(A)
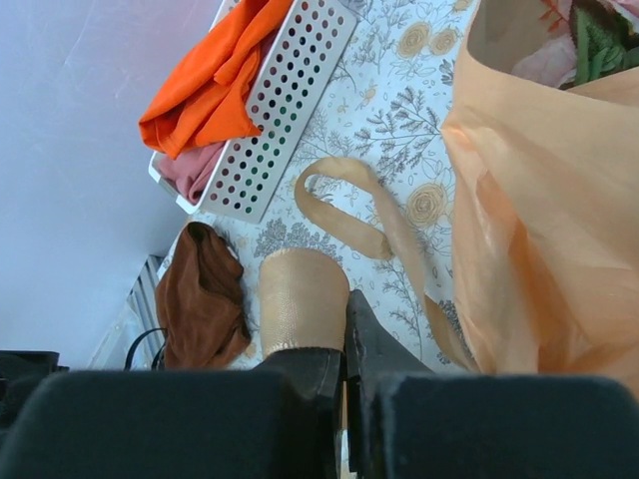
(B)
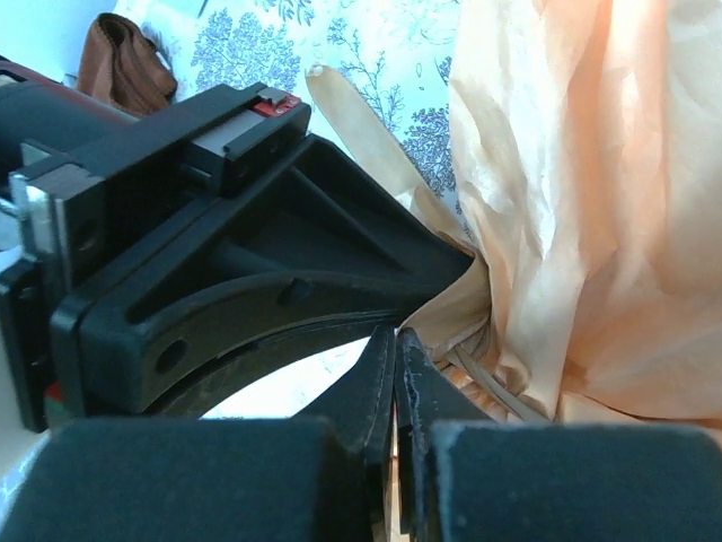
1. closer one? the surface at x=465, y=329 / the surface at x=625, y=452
The surface at x=625, y=452.
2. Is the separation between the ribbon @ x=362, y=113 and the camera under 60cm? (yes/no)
Yes.
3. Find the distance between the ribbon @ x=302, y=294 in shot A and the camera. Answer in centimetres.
10.4cm.
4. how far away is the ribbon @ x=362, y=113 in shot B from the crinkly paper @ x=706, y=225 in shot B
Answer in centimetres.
17.6cm.
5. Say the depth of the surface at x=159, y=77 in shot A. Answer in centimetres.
60.9cm.
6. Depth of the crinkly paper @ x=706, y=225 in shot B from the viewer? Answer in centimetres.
14.8cm.
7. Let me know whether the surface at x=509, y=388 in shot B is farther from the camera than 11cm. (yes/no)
Yes.
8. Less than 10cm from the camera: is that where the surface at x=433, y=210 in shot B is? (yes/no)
No.
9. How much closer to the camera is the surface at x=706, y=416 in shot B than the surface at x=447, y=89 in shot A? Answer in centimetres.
22.7cm.
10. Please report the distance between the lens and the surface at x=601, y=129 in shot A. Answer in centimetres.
14.2cm.
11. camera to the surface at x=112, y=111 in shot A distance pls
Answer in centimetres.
60.5cm.
